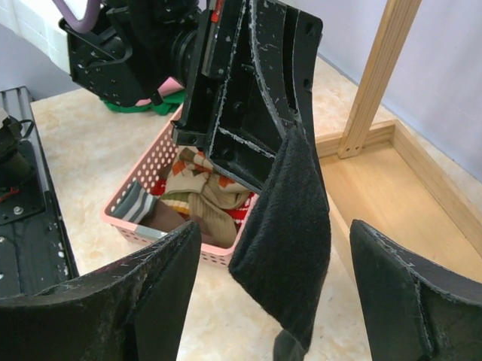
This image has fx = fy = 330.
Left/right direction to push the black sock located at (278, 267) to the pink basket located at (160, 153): left.
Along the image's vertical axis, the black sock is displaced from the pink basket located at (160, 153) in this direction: down.
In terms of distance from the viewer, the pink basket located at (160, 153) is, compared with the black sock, farther.
